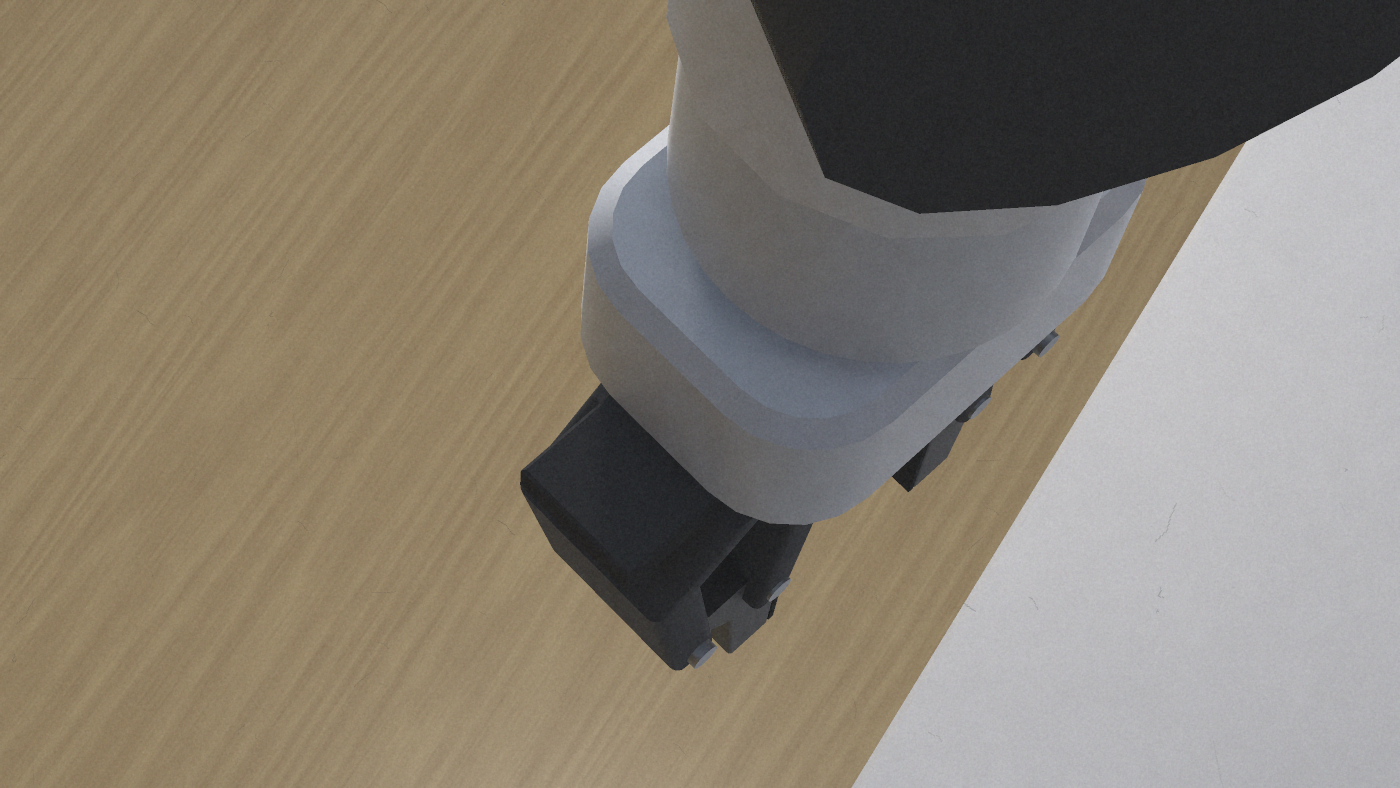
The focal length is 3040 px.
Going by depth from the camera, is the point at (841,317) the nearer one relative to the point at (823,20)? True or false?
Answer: False.
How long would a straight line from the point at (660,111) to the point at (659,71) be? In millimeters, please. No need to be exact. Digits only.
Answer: 23
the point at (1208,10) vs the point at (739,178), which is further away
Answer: point at (739,178)
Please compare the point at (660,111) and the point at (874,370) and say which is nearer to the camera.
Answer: point at (874,370)
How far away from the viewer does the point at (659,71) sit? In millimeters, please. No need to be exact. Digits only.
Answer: 1548
